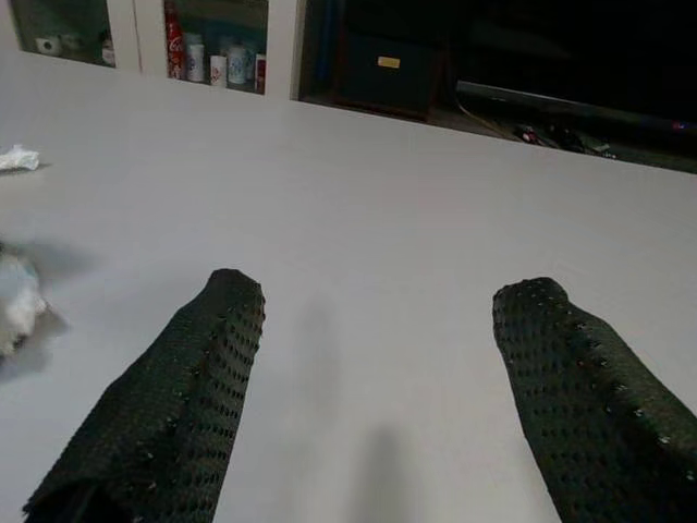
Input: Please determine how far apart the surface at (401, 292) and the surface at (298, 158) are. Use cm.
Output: Approximately 21.6 cm
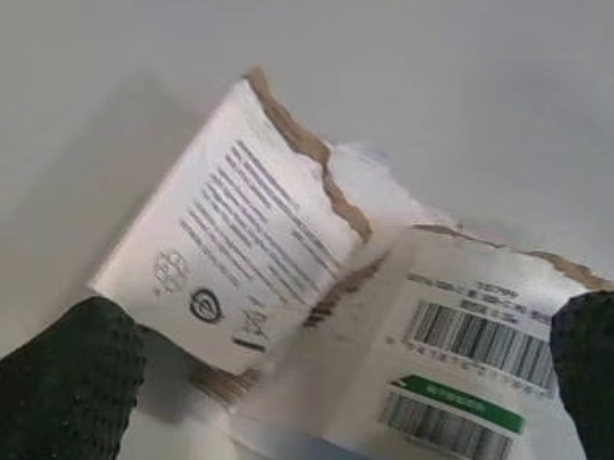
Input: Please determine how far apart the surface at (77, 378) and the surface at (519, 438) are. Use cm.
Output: Approximately 8.9 cm
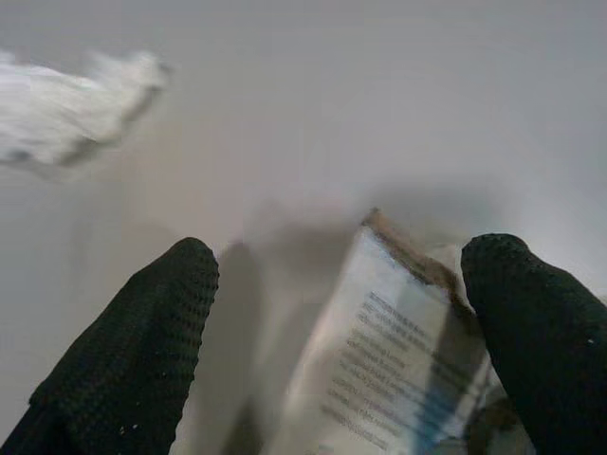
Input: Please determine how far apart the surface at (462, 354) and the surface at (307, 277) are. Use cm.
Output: Approximately 4.8 cm
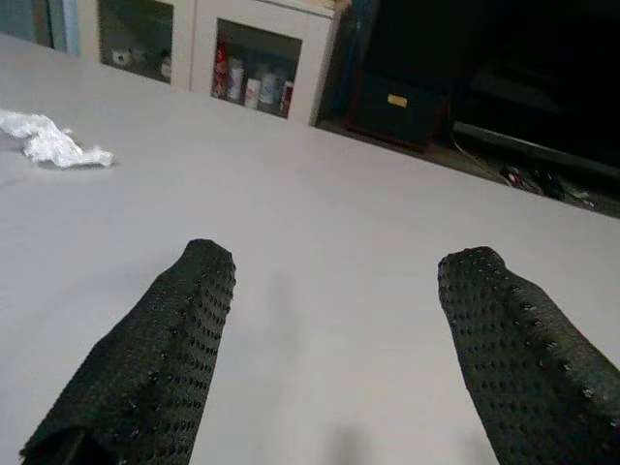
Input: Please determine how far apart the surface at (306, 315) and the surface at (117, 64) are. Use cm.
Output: Approximately 124.4 cm
